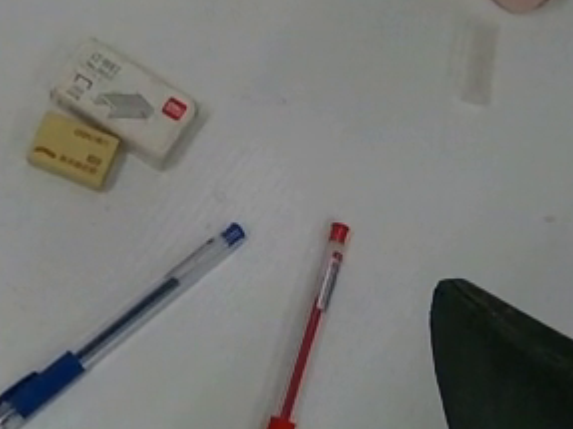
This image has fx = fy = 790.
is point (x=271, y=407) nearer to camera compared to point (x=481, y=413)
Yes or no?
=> No
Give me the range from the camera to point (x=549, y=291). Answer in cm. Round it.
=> Approximately 35 cm
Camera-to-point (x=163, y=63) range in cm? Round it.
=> Approximately 34 cm
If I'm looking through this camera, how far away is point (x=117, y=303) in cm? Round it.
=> Approximately 31 cm
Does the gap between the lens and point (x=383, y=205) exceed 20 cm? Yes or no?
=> Yes
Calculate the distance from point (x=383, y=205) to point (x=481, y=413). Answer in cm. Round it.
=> Approximately 22 cm
